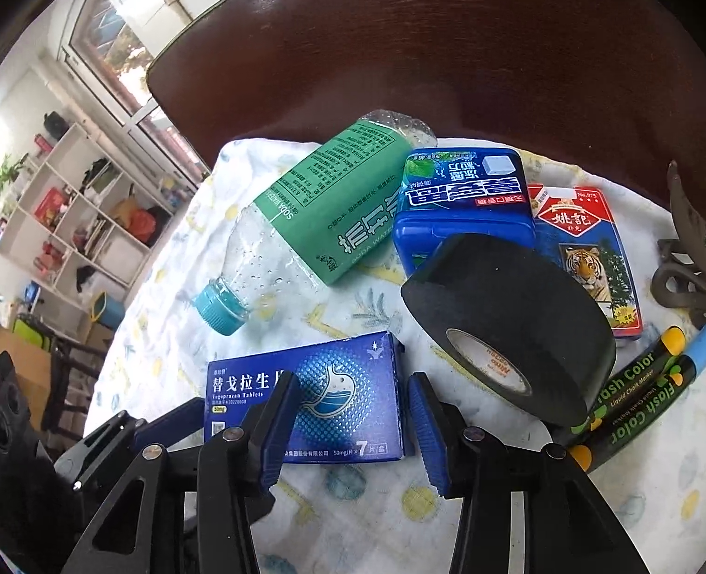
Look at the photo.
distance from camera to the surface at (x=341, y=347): 11.8 centimetres.
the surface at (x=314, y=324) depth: 14.8 centimetres.
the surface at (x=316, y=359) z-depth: 11.9 centimetres.
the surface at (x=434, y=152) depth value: 10.8 centimetres.
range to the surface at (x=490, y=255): 6.3 centimetres.
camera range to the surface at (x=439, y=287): 6.7 centimetres.
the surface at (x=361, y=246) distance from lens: 13.9 centimetres.
